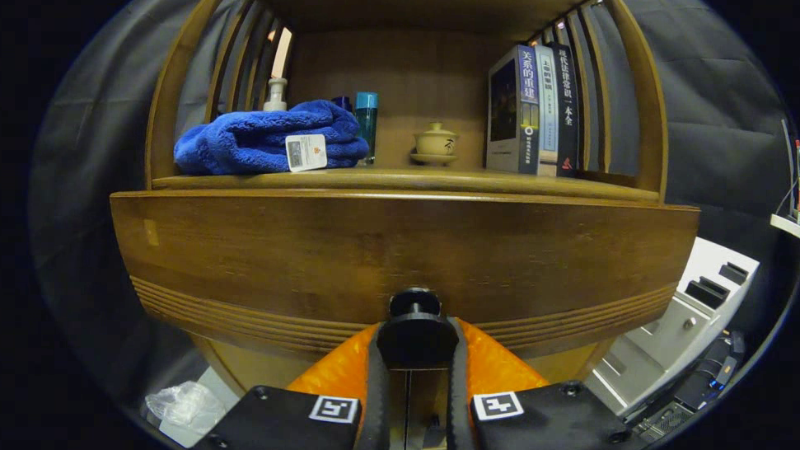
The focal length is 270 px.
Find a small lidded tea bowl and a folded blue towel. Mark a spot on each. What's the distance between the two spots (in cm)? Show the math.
Small lidded tea bowl: pixel (435, 142), depth ≈ 45.0 cm
Folded blue towel: pixel (266, 138), depth ≈ 19.0 cm
Gap across the image ≈ 17.4 cm
Depth gap = 45.0 − 19.0 = 26.0 cm
Distance = √(gap across the image² + depth gap²) = √(17.4² + 26.0²) = 31.3 cm
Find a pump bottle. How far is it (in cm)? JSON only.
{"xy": [275, 93], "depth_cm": 39.0}
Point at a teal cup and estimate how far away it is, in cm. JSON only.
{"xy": [367, 119], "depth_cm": 42.8}
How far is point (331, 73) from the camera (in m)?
0.498
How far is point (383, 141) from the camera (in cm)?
54.0
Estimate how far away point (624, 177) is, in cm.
27.5
